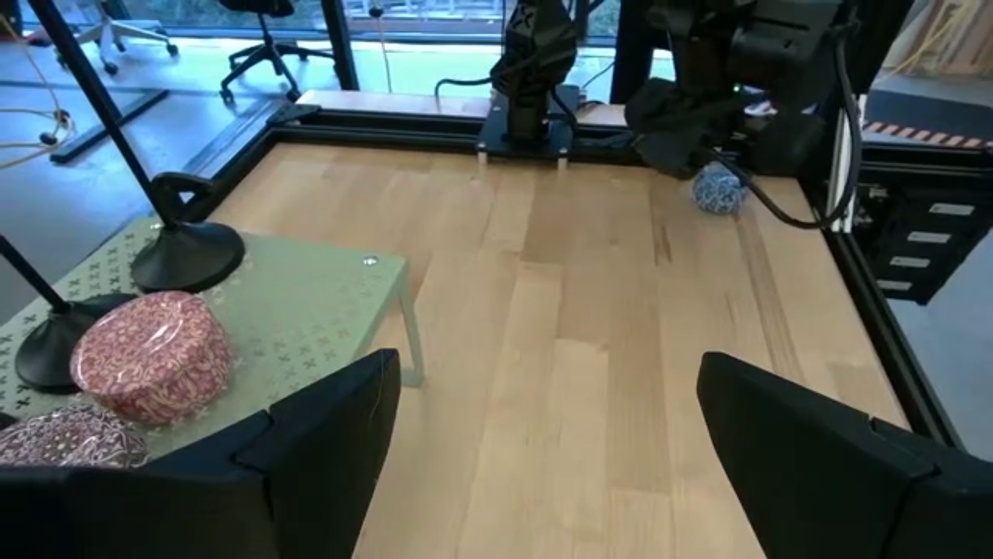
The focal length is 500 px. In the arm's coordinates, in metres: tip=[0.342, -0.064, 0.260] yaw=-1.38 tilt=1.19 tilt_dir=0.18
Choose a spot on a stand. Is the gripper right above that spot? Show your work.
Stand: at (47, 348)
Where the gripper would land: below the image
Gap right in the image ≈ -0.254 m
Gap up in the image ≈ 0.108 m
Image right, in the arm's axes = (cos(yaw), sin(yaw)) = (cos(-1.38), sin(-1.38)) = (0.190, -0.982)
Image up, in the arm's axes = (-sin(yaw), cos(yaw)) = (0.982, 0.190)
Move = gap right × image right + gap up × image up = -0.254 × (0.190, -0.982) + 0.108 × (0.982, 0.190) = (0.058, 0.270) m
New position = tip + move = (0.342, -0.064) + (0.058, 0.270) = (0.400, 0.206) m
Distance to move = √(0.058² + 0.270²) = 0.276 m
Lined up (within 0.02 m)? 0.276 ≥ 0.02, so no
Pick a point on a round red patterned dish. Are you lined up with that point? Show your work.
Round red patterned dish: at (149, 365)
Where the gripper would land: below the image
Gap right in the image ≈ -0.170 m
Gap up in the image ≈ 0.076 m
Image right, in the arm's axes = (cos(yaw), sin(yaw)) = (cos(-1.38), sin(-1.38)) = (0.190, -0.982)
Image up, in the arm's axes = (-sin(yaw), cos(yaw)) = (0.982, 0.190)
Move = gap right × image right + gap up × image up = -0.170 × (0.190, -0.982) + 0.076 × (0.982, 0.190) = (0.042, 0.181) m
New position = tip + move = (0.342, -0.064) + (0.042, 0.181) = (0.384, 0.117) m
Distance to move = √(0.042² + 0.181²) = 0.186 m
Lined up (within 0.02 m)? 0.186 ≥ 0.02, so no
